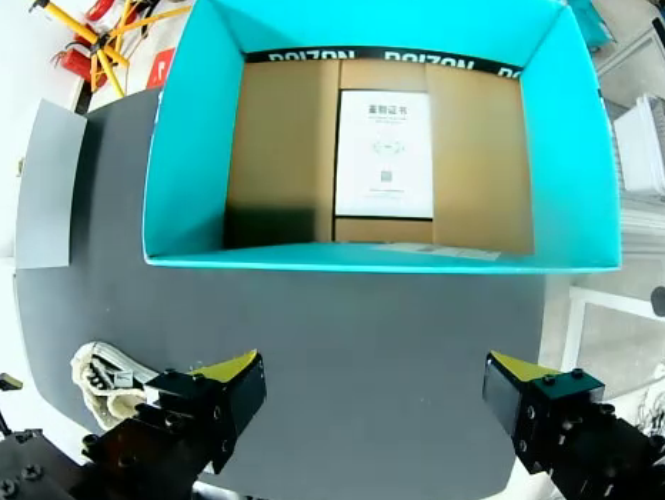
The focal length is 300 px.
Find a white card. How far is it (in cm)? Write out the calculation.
Position in the image: (383, 127)
Endpoints: (337, 154), (431, 154)
Apparent size = 431 - 337 = 94 px
Actual size ≈ 11.3 cm
Depth = focal length * actual size / apparent size = 300 * 11.3 / 94 = 36.1 cm
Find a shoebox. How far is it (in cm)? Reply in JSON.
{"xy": [354, 135], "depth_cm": 34.7}
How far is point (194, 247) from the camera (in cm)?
27.1
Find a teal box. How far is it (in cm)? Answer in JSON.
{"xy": [253, 20], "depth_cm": 25.1}
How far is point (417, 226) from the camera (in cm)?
34.7
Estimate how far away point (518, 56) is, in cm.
29.5
